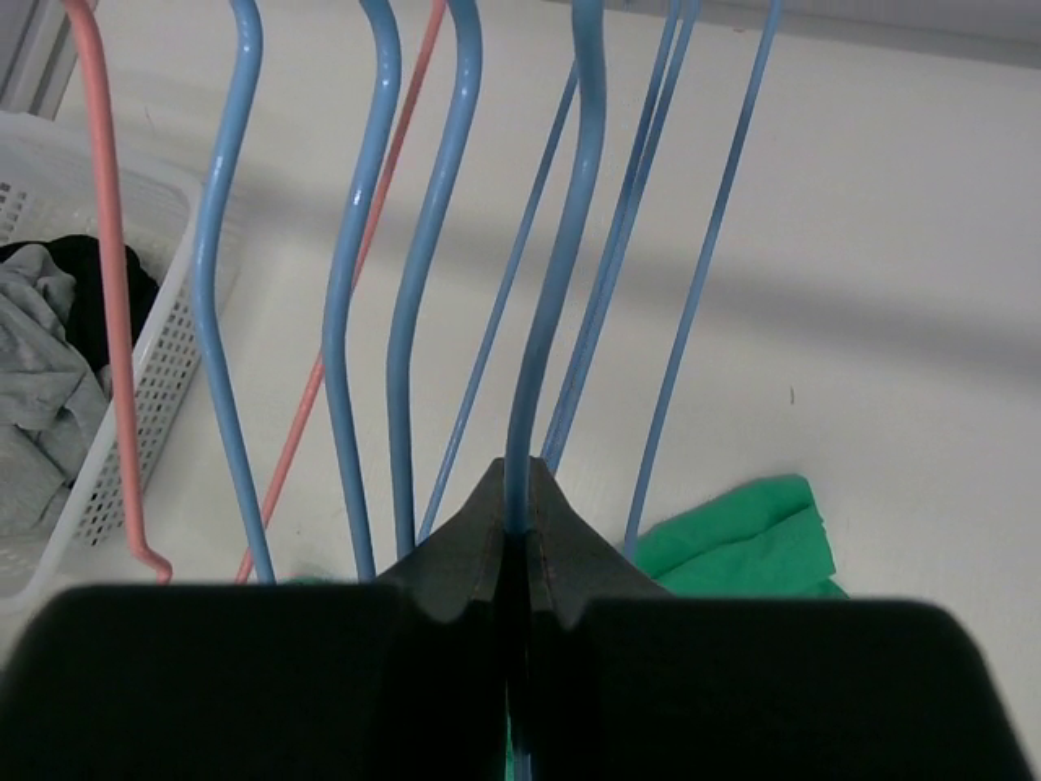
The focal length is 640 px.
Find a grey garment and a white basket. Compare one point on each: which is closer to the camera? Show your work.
Grey garment: pixel (52, 399), depth ≈ 45.7 cm
White basket: pixel (44, 158), depth ≈ 54.1 cm
Comparison: 45.7 < 54.1
Closer: grey garment
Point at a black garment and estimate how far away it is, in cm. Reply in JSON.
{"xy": [74, 253], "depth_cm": 52.8}
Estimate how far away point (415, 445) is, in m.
0.52
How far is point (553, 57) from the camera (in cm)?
54.9
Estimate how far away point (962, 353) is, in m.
0.45
